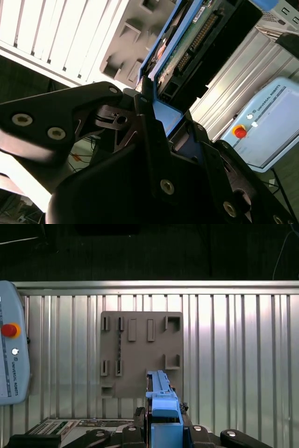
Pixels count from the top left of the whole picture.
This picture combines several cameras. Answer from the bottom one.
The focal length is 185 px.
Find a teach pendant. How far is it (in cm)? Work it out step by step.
Pixel: (11, 359)
Edges: (15, 286), (15, 403)
Size in pixels = 403 - 286 = 117 px
Real size ≈ 27.9 cm
Depth = focal length × real size / size in pixels = 185 × 27.9 / 117 = 44.1 cm
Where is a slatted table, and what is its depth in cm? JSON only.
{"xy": [233, 345], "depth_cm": 47.0}
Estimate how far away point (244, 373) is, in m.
0.469
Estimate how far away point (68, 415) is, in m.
0.465
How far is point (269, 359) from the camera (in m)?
0.469
